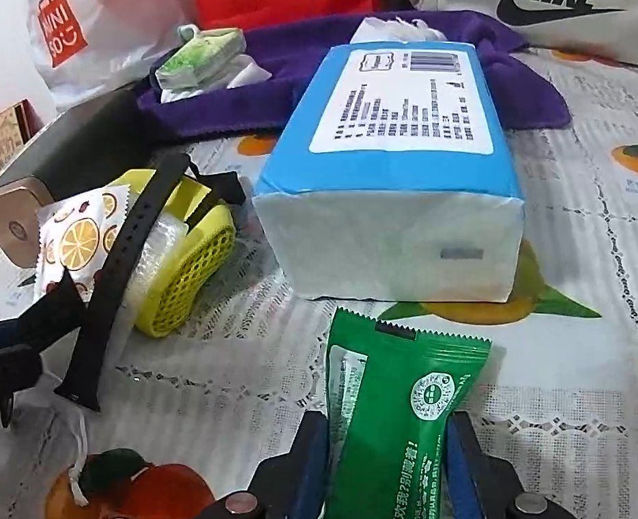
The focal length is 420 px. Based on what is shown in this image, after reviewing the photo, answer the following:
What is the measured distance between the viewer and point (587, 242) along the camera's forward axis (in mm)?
167

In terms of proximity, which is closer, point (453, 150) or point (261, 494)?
point (261, 494)

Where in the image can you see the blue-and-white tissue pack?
(398, 173)

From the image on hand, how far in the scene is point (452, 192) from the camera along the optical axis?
0.400 feet

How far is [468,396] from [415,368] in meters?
0.021

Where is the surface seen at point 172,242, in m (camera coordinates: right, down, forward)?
(-0.064, -0.009, 0.176)

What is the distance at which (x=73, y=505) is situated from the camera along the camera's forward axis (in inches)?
4.92

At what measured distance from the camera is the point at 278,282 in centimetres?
18.5

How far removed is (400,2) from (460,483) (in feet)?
1.760

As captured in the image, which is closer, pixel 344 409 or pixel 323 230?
pixel 344 409

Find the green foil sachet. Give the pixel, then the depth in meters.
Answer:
(398, 481), 0.102 meters

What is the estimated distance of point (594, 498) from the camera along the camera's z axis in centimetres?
9.2

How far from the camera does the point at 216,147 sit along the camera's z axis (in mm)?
294

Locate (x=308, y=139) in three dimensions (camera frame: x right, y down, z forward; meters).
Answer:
(-0.005, -0.044, 0.152)

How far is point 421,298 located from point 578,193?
0.116 metres

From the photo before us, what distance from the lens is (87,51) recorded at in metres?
0.440

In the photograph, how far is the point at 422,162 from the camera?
13.1 centimetres

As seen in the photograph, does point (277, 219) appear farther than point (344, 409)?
Yes
